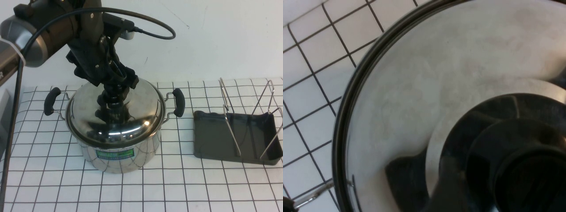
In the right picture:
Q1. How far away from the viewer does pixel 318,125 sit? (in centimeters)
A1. 34.7cm

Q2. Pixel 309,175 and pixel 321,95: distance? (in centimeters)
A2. 10.5cm

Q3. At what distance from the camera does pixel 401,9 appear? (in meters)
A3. 0.337m

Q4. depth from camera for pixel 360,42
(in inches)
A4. 13.6in

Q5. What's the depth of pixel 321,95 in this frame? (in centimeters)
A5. 34.8cm

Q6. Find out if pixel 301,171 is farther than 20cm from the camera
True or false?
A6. True

